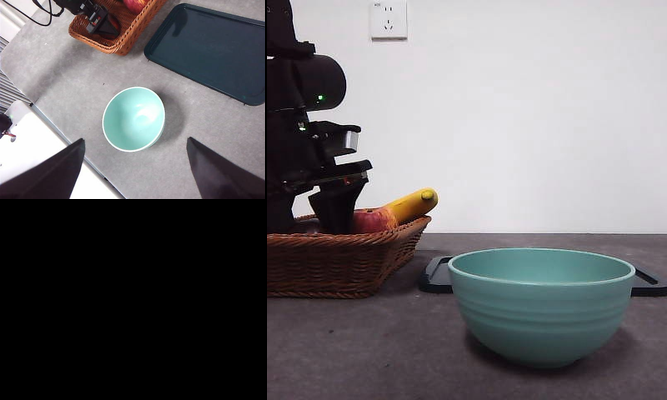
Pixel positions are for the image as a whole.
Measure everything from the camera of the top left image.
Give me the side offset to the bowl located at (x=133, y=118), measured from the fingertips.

Left by 5mm

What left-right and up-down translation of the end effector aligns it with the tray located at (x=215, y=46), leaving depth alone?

Right by 161mm and up by 34mm

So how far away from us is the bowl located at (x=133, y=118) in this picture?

Roughly 387mm

